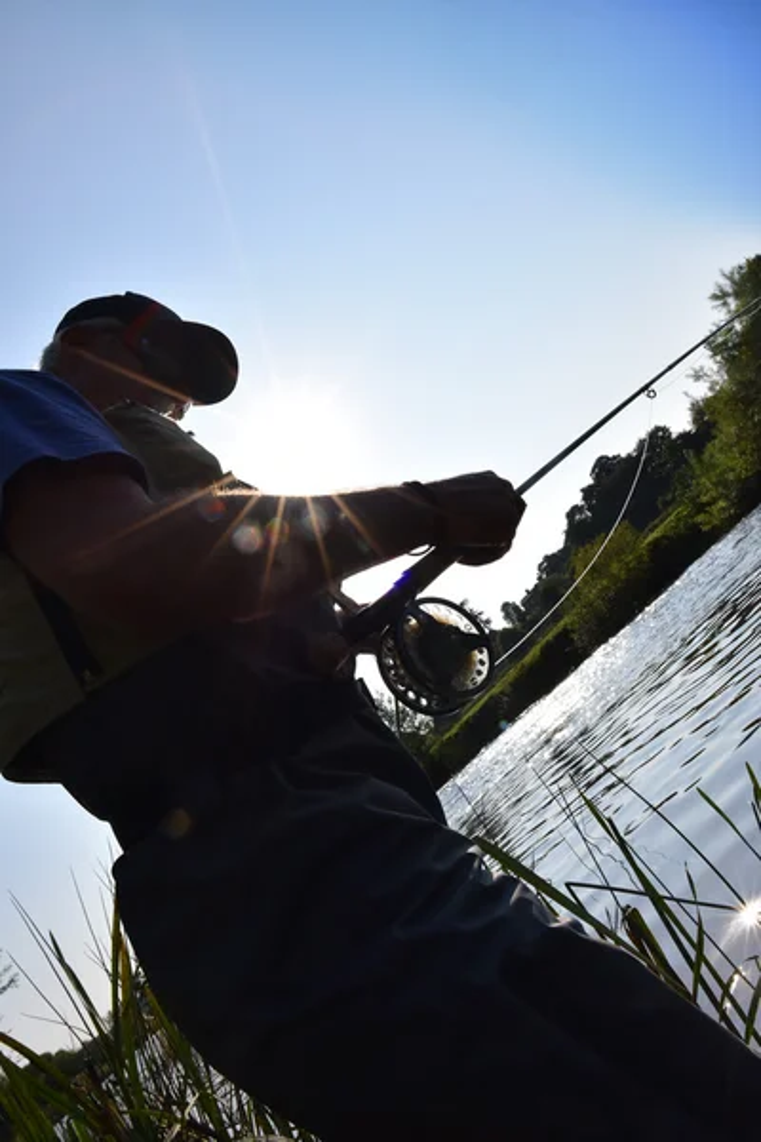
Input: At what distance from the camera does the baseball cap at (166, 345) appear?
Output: 174.1 cm
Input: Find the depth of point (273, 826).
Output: 122.1 cm
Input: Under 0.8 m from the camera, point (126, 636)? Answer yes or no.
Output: No
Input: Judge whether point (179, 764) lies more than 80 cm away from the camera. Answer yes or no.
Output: Yes
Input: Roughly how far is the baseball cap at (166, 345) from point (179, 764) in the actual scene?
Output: 71.5 cm
